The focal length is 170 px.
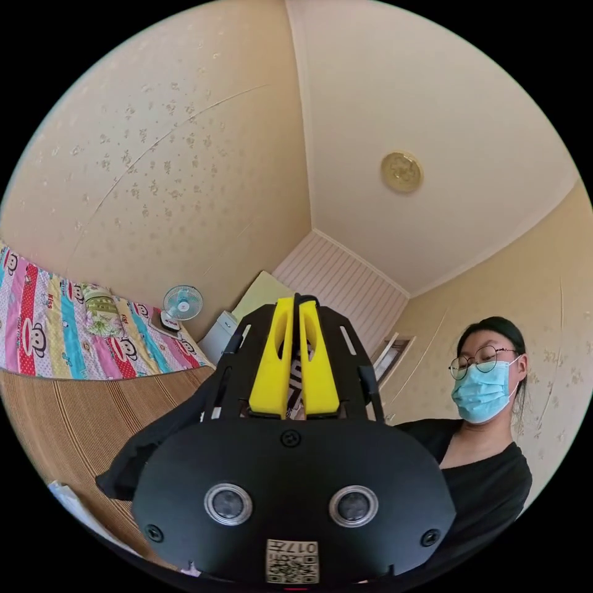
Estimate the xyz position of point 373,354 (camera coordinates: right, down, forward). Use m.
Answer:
(1.217, 0.843, 2.629)

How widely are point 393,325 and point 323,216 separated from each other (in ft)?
7.124

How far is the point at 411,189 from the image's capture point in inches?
50.44

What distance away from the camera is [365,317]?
9.138 feet

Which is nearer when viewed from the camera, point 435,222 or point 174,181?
point 174,181

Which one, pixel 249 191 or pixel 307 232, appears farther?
pixel 307 232

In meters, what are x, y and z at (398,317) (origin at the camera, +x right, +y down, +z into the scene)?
(1.737, 0.245, 2.745)

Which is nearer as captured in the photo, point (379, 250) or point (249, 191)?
point (249, 191)

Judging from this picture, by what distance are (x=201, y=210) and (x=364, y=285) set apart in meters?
2.646

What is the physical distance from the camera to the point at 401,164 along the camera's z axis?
112.3 cm

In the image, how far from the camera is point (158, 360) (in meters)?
0.942

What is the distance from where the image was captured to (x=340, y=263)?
3.043 metres

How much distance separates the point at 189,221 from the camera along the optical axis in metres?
1.193

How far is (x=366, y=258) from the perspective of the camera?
9.525 ft

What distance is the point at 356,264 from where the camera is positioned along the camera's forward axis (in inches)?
118.93

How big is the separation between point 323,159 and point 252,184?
90.5cm

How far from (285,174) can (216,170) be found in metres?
0.884
